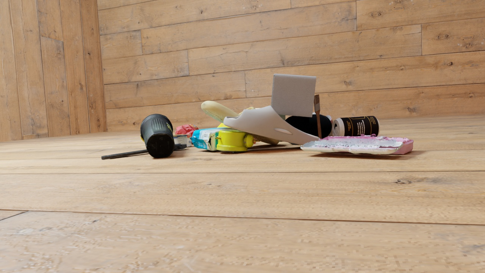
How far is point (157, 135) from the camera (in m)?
0.92
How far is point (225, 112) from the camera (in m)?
0.97
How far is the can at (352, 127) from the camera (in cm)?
106.9
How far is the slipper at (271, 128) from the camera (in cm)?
90.9
